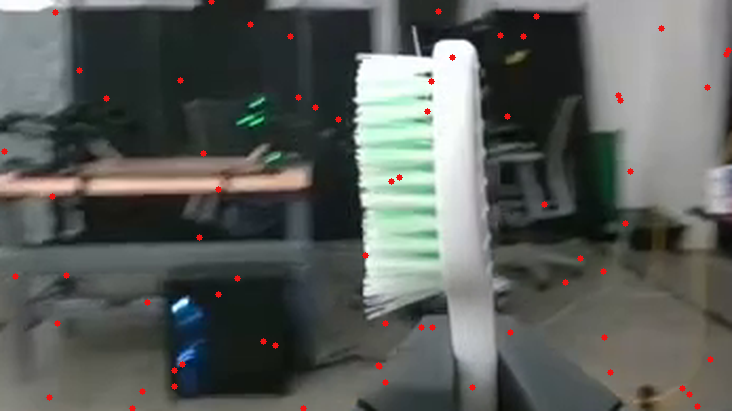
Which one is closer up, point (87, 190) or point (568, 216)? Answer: Point (87, 190)
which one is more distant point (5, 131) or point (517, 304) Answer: Point (517, 304)
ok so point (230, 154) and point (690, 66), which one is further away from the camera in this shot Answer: Point (690, 66)
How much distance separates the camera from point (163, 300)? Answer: 2.63 m
